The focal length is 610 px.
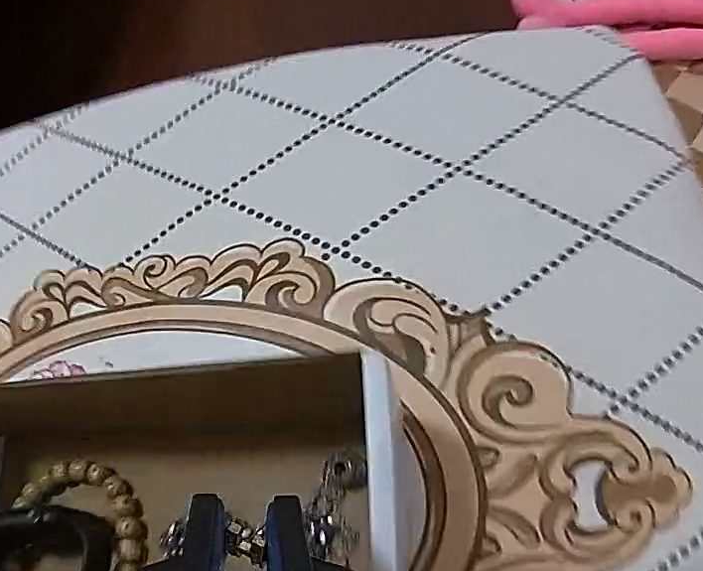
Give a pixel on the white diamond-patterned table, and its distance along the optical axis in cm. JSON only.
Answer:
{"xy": [546, 179], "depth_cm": 24.5}

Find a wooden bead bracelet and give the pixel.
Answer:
(89, 492)

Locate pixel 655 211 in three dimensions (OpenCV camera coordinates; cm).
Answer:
(12.7, -3.3, 23.1)

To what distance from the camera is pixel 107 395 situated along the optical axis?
0.178 metres

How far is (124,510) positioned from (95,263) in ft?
0.385

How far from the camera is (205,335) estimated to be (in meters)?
0.242

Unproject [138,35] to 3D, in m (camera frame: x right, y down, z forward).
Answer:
(-0.373, -0.476, 1.024)

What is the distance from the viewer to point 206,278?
9.94 inches

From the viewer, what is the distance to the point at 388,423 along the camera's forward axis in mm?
144

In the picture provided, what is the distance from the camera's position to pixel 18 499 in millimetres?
216

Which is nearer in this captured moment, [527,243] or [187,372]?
[187,372]

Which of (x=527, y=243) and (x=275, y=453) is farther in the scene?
(x=527, y=243)

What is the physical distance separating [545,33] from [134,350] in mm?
248

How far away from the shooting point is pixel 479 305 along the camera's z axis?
22.8 centimetres

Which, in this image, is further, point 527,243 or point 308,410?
point 527,243

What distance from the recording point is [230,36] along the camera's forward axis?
97.3 cm

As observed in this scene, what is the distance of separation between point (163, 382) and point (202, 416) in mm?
36

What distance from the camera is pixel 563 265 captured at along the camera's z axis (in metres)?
0.229

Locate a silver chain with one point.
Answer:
(333, 492)

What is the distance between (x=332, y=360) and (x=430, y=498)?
3.03 inches
